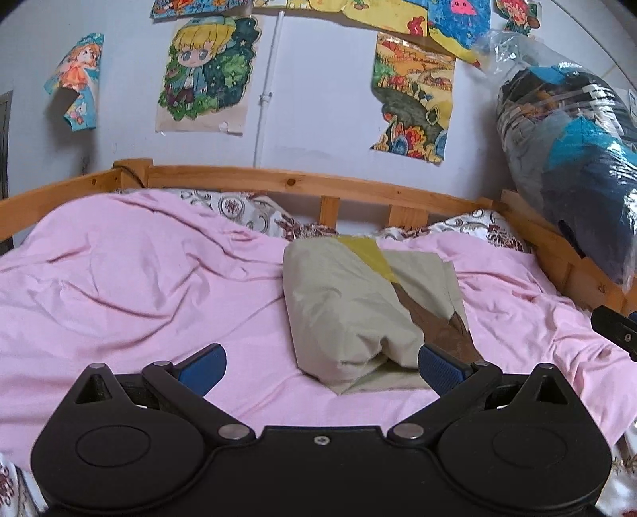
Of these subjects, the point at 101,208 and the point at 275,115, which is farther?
the point at 275,115

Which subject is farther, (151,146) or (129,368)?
(151,146)

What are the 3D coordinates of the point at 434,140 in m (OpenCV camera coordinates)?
(0.329, -0.396, 0.778)

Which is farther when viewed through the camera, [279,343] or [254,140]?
[254,140]

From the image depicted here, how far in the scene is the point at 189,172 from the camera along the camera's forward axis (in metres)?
0.662

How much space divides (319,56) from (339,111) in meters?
0.171

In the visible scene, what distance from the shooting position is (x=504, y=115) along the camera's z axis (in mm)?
648

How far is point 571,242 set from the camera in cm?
48.5

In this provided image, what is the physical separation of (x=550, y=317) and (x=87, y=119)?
1.112m

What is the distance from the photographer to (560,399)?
63 millimetres

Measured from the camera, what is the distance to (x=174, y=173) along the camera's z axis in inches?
25.82

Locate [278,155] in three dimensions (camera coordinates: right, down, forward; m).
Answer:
(-0.118, -0.317, 0.746)

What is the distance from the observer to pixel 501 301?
51.8 centimetres

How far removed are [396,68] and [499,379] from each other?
870 mm

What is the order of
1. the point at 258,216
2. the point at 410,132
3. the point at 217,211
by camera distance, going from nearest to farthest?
1. the point at 217,211
2. the point at 258,216
3. the point at 410,132

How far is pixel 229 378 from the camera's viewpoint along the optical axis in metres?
0.325

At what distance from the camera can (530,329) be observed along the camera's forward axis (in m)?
0.445

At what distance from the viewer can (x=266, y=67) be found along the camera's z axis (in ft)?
2.095

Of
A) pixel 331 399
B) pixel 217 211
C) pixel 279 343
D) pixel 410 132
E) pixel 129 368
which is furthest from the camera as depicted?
pixel 410 132

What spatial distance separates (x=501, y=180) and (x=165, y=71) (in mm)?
1089

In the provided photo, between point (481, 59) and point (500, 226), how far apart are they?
0.535m

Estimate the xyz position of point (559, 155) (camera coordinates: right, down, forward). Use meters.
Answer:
(0.517, -0.261, 0.461)

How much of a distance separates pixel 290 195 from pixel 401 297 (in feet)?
1.396
